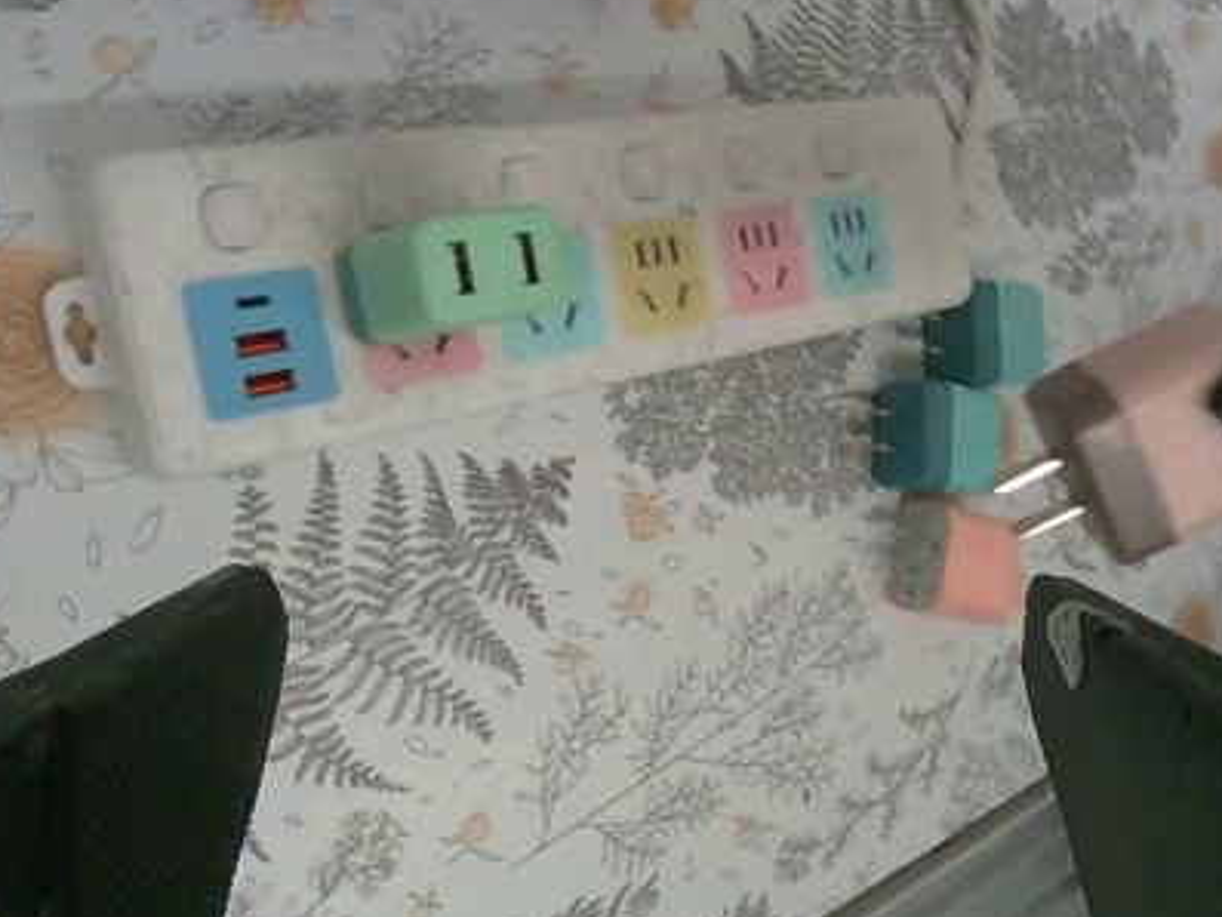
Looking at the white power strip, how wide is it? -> 7.7 centimeters
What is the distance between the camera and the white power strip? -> 38.7 centimeters
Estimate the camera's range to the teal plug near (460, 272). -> 27.8 centimeters
